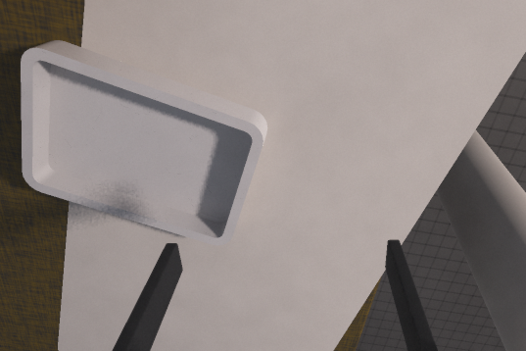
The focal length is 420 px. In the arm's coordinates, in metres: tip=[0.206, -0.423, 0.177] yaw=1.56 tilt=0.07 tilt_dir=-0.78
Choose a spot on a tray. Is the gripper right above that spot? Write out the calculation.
Tray: pixel (135, 142)
Where the gripper would land: (298, 142)
Error right in the picture ≈ -0.097 m
Error up in the picture ≈ 0.002 m
Picture right, in the arm's axes = (cos(yaw), sin(yaw)) = (cos(1.56), sin(1.56)) = (0.011, 1.000)
Picture up, in the arm's axes = (-sin(yaw), cos(yaw)) = (-1.000, 0.011)
Move = error right × picture right + error up × picture up = -0.097 × (0.011, 1.000) + 0.002 × (-1.000, 0.011) = (-0.003, -0.097) m
Target = tip + move = (0.206, -0.423) + (-0.003, -0.097) = (0.203, -0.520) m
Length of the move = √((-0.003)² + (-0.097)²) = 0.097 m
Lined up (within 0.02 m)? 0.097 ≥ 0.02, so no
